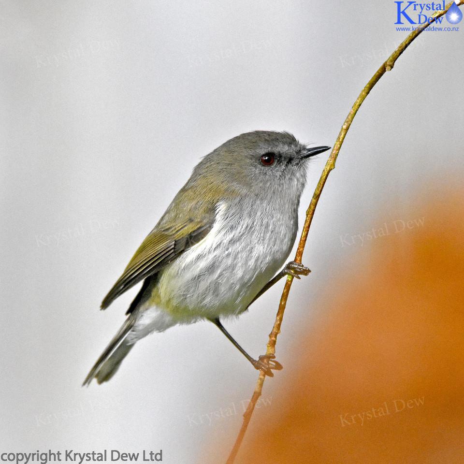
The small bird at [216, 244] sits 20.2 centimetres from the camera.
